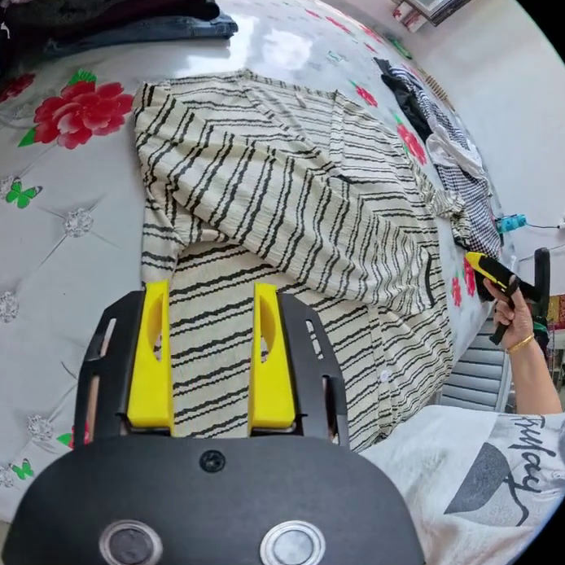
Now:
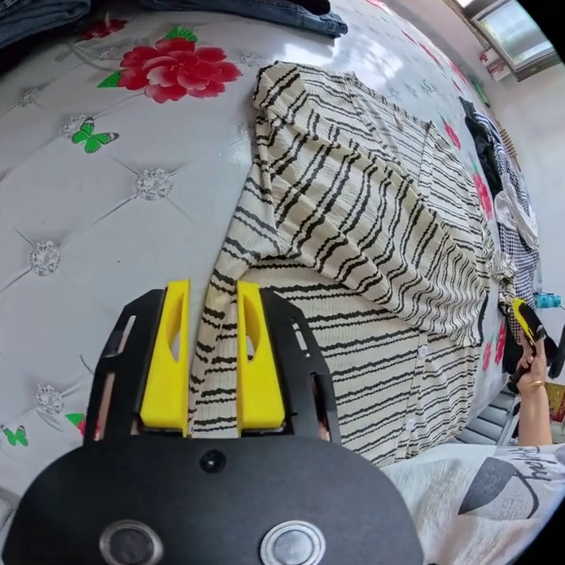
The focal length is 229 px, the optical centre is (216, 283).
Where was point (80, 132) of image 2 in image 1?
[11, 191]
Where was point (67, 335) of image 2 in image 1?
[40, 367]
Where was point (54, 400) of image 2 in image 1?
[44, 426]
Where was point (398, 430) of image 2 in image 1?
[371, 382]
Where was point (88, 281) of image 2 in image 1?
[45, 317]
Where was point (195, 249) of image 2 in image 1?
[123, 268]
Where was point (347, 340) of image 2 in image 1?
hidden
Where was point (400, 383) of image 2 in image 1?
[356, 338]
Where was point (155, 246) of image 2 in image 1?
[90, 274]
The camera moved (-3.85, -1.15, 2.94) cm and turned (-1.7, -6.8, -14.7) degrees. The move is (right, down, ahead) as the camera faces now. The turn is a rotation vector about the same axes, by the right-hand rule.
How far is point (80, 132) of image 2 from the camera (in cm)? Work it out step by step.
In image 1: (11, 191)
Lens distortion: too large to triangulate
Depth ≈ 17.3 cm
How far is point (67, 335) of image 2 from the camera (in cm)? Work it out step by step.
In image 1: (40, 367)
Lens distortion: too large to triangulate
Depth ≈ 16.7 cm
